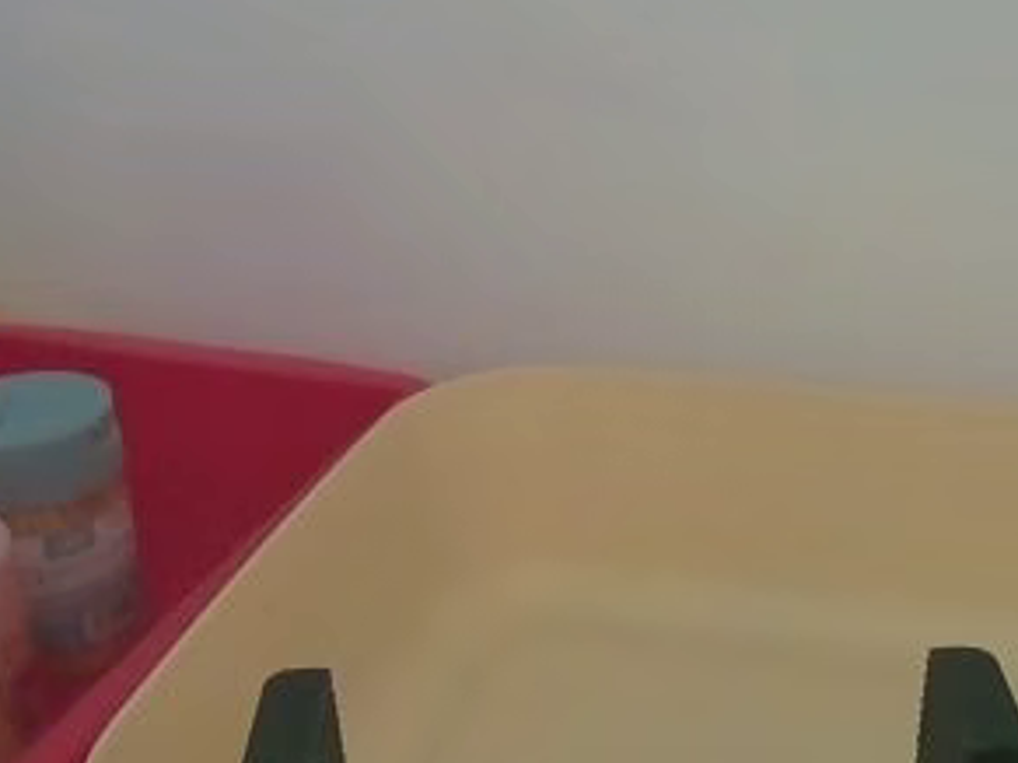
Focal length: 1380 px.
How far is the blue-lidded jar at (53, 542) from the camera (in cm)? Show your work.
Actual span ≈ 8.7 cm
Edges: (12, 375), (85, 667)
Apparent span = √((85 − 12)² + (667 − 375)²) = 301 px
Distance from the camera = focal length × actual span ÷ apparent span = 1380 × 8.7 ÷ 301 = 39.9 cm
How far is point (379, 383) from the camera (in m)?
0.435
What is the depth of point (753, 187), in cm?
42.7
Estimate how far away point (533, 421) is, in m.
0.429
